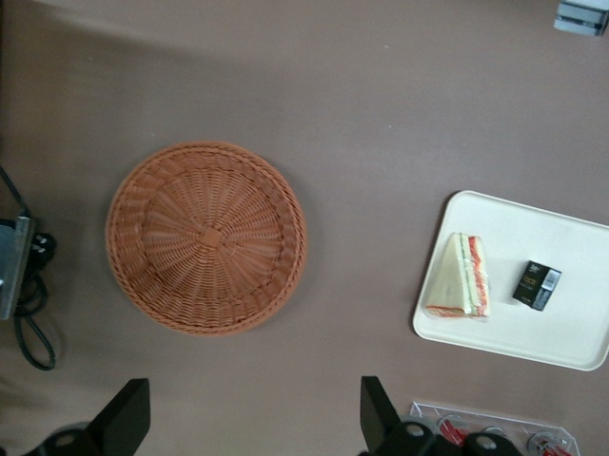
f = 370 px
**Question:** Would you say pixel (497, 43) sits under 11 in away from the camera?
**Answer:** Nope

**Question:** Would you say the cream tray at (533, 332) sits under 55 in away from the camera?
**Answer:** Yep

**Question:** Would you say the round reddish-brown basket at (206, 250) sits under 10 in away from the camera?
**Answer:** Nope

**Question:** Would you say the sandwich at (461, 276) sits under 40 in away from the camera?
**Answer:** Yep

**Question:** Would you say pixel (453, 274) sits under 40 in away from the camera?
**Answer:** Yep

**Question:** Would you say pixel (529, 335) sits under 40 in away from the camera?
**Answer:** Yep

